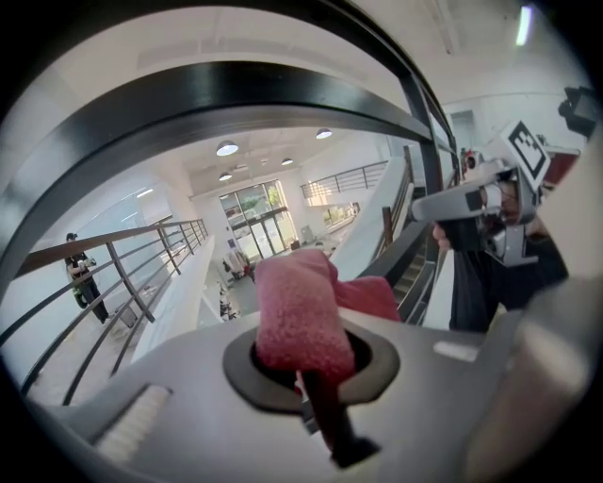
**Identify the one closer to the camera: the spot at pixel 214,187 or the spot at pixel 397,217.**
spot at pixel 397,217

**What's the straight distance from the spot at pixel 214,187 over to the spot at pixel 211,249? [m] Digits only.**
3.05

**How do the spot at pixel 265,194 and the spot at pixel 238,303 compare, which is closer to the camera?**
spot at pixel 238,303

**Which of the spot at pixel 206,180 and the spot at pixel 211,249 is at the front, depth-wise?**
spot at pixel 211,249

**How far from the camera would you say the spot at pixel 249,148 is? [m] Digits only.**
5.07

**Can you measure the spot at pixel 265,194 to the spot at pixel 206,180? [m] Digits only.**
2.95

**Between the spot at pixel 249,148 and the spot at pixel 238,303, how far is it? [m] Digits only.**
6.22

